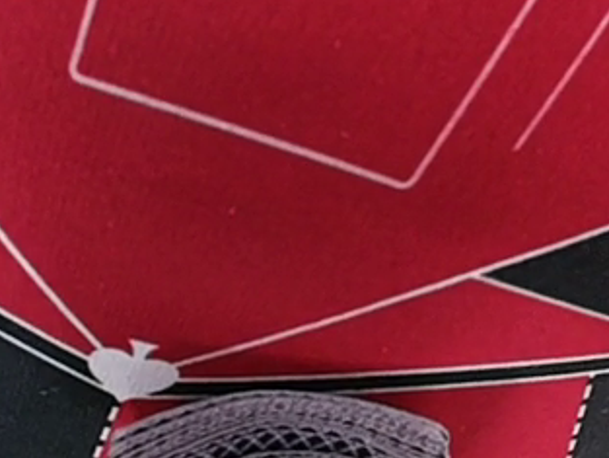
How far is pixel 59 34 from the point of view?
0.068 metres

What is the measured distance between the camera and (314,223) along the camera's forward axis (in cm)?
8.9

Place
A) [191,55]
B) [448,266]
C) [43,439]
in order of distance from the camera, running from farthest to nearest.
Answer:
[43,439], [448,266], [191,55]

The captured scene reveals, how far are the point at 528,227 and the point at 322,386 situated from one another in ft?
0.151

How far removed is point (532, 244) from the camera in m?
0.095

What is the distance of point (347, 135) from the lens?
80 millimetres

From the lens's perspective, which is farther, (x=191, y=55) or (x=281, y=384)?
(x=281, y=384)

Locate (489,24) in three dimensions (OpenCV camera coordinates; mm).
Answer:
(21, -23, 71)

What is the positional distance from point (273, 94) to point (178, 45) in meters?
0.012

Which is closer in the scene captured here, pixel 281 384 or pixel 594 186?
pixel 594 186

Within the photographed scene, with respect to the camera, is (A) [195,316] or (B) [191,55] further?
(A) [195,316]

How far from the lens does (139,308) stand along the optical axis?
9.8 centimetres

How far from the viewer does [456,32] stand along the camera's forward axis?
0.072 m

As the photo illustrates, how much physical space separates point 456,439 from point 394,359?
3.4 centimetres

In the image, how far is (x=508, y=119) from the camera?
0.080 m

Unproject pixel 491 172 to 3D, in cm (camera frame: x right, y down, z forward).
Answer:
(2.5, -0.8, 8.6)

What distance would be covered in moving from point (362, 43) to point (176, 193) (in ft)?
0.100

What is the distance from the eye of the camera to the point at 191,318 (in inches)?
3.93

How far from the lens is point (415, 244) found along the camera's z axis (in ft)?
0.305

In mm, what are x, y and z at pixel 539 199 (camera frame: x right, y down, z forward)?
(33, -4, 90)

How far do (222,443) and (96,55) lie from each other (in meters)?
0.063

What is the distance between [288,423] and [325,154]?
0.049m

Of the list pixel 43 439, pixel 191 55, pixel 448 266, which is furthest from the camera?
pixel 43 439
